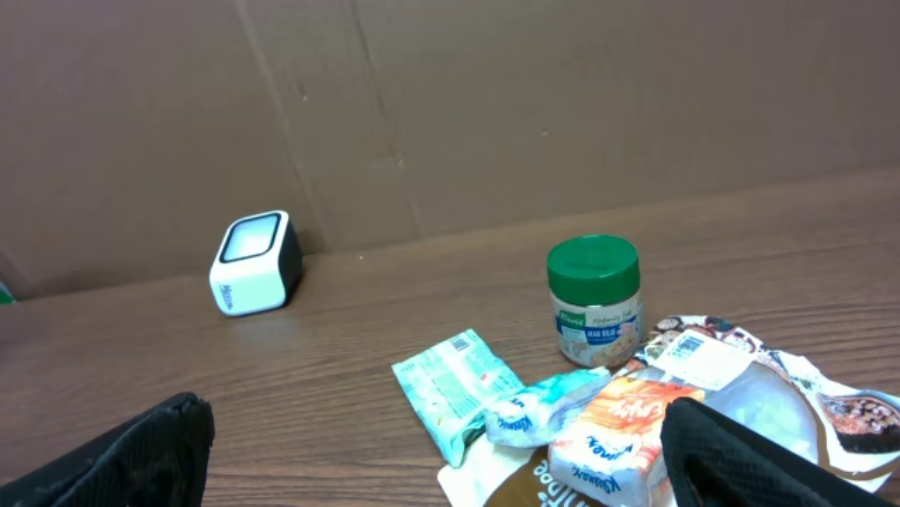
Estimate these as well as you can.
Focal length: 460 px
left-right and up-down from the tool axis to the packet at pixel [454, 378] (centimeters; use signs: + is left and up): -1, -16
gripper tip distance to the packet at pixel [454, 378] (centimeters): 26
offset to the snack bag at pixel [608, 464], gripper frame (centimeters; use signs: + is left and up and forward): -7, -10, 8
